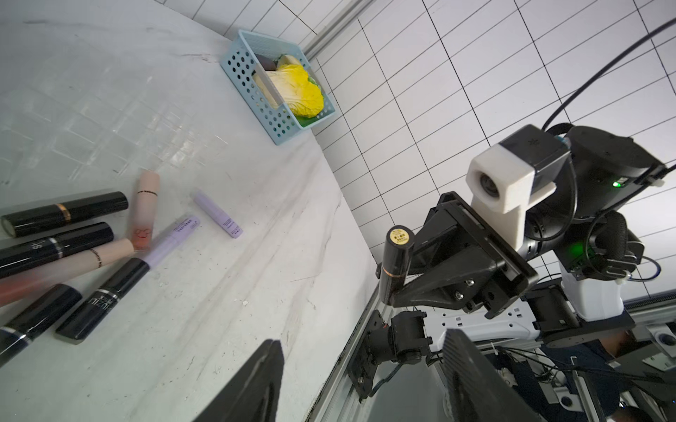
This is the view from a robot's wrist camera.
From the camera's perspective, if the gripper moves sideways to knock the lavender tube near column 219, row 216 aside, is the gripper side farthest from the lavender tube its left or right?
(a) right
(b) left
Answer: a
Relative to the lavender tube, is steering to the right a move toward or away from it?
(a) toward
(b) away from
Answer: b
